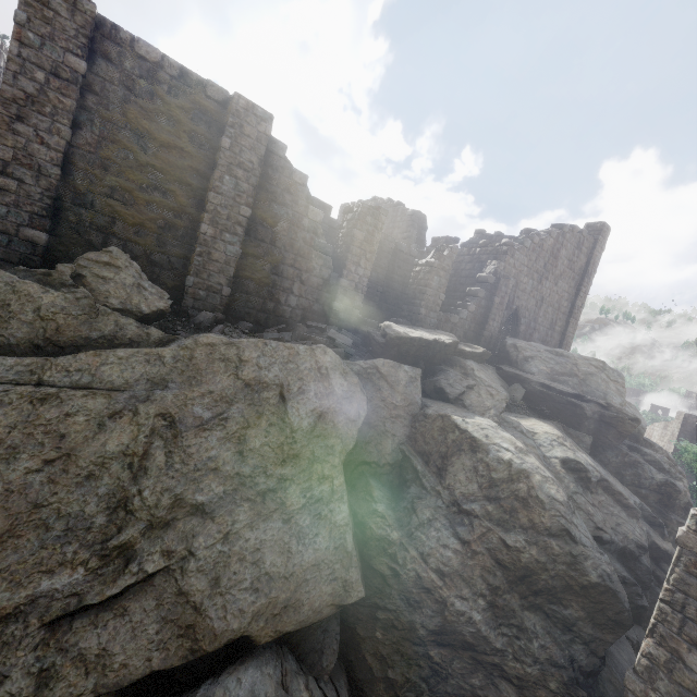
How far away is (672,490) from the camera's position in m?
14.7

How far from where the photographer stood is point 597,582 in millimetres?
7277

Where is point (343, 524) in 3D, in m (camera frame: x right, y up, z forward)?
(-0.11, -3.91, 7.74)

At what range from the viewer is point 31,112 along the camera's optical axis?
8.30 meters

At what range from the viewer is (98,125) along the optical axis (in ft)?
30.2

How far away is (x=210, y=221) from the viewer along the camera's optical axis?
1080 centimetres

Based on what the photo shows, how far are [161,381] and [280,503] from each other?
3603mm

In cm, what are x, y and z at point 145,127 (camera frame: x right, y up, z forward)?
(-565, 614, 970)

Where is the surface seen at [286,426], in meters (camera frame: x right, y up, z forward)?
(-1.41, -1.79, 7.99)

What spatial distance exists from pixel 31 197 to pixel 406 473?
11856 mm

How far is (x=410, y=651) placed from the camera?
7793 mm

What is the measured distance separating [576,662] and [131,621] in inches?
342

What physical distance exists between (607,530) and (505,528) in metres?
4.14

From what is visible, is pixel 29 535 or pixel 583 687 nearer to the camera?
pixel 29 535

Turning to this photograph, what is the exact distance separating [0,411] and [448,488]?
934 centimetres

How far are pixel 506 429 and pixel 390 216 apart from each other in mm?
22896

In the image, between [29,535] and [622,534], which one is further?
[622,534]

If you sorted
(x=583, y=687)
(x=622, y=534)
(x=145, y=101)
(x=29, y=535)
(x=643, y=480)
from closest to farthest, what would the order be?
(x=29, y=535)
(x=583, y=687)
(x=145, y=101)
(x=622, y=534)
(x=643, y=480)

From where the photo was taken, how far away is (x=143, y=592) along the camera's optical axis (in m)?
6.06

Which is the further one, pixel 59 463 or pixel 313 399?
pixel 313 399

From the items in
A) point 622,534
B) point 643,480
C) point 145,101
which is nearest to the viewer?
point 145,101

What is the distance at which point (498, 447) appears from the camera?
29.0 ft

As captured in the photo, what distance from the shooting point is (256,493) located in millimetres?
7305
